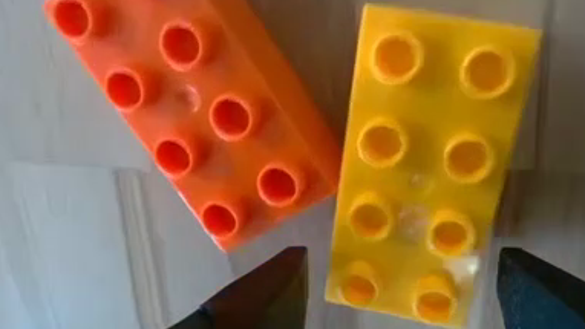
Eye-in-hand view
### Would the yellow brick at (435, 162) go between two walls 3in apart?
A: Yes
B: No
A

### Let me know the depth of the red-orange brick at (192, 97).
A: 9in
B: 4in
B

